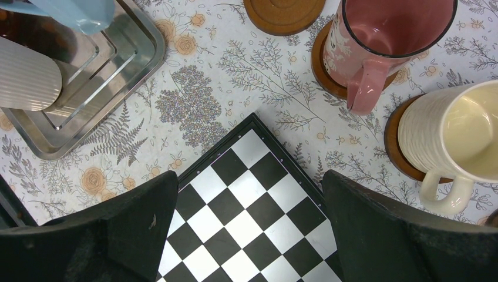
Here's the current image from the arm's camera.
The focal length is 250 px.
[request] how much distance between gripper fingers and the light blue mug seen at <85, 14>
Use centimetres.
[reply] About 26.5cm.
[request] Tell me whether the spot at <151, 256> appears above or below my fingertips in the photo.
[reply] Below.
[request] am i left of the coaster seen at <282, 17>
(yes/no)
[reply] Yes.
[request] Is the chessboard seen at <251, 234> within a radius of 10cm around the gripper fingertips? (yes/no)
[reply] No.
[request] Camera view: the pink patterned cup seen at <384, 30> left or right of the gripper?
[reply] Right.
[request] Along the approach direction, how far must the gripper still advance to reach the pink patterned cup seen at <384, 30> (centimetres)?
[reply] About 21.4cm.
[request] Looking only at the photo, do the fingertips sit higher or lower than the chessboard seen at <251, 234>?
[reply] Higher.
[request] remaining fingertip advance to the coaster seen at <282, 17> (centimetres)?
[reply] About 25.7cm.
